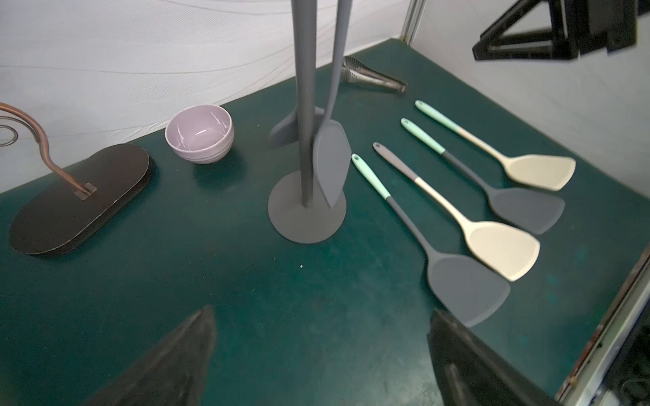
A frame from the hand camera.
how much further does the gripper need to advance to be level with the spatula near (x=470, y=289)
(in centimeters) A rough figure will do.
17cm
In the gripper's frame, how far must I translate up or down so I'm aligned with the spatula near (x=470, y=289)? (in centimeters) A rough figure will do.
17cm down
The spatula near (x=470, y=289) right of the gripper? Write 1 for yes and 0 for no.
1
